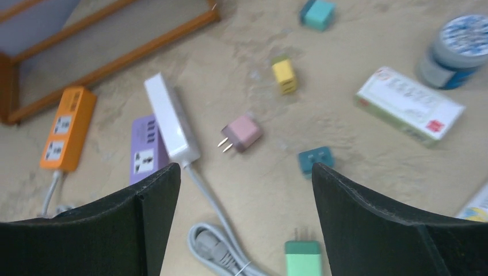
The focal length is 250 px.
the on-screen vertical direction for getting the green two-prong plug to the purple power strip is up
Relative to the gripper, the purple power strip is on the left.
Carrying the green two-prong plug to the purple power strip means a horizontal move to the left in the frame.
